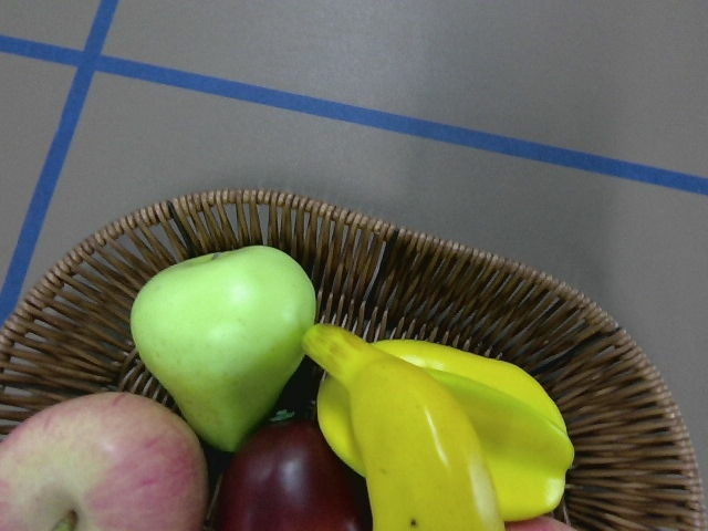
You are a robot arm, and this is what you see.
Can I get the width of the green apple near (x=219, y=321)? 0.073 meters.
If I'm looking through this camera, how far away is the green apple near (x=219, y=321)? 0.191 meters.
